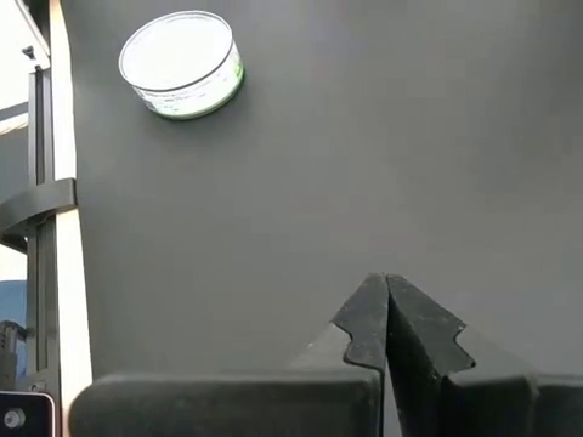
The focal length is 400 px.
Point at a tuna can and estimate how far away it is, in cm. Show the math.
Location: (180, 58)
Edge pixels: (129, 83), (236, 47)
Span in pixels = √((236 - 129)² + (83 - 47)²) = 113 px
Real span ≈ 8.0 cm
Distance = focal length × real span / span in pixels = 400 × 8.0 / 113 = 28.3 cm
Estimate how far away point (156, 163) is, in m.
0.284
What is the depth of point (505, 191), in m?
0.248
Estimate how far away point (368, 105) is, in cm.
29.1
